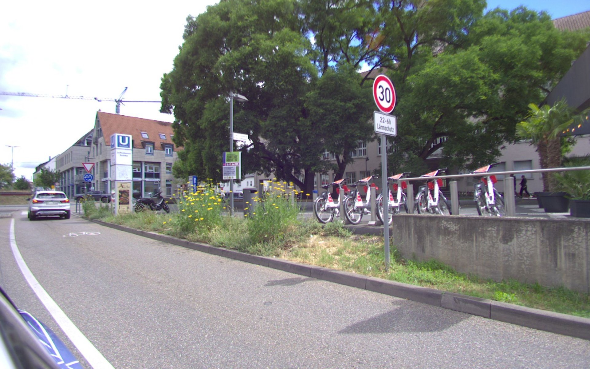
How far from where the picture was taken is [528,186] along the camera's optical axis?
21922 mm

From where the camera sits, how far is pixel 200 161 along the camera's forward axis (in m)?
19.9

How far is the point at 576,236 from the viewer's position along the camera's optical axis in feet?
12.5

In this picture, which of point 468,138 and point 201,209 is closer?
point 201,209

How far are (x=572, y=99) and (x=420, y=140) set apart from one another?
9276 millimetres

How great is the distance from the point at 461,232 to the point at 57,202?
19.2 metres

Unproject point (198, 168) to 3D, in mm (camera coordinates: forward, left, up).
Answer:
(22624, 6804, 1077)

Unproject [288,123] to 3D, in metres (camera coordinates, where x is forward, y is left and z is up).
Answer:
(16.35, 0.12, 3.11)

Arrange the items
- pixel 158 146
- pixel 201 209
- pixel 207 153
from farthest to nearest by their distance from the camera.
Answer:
pixel 158 146, pixel 207 153, pixel 201 209

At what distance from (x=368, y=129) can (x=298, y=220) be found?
36.8ft

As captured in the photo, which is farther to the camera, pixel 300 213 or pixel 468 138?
pixel 468 138

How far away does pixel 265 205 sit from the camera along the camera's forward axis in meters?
7.02

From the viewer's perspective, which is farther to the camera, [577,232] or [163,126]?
[163,126]

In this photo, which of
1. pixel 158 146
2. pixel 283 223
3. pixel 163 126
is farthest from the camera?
pixel 163 126

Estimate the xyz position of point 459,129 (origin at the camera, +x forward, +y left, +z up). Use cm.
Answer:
(1455, -803, 247)

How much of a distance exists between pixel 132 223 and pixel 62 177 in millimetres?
68044

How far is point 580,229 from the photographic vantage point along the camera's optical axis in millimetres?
3798

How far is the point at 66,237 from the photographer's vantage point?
32.4ft

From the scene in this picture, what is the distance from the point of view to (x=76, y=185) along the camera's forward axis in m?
65.4

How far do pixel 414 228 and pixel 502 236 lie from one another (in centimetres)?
125

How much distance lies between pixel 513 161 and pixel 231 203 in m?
28.7

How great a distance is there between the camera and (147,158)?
5877 centimetres

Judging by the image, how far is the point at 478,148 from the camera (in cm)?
1613
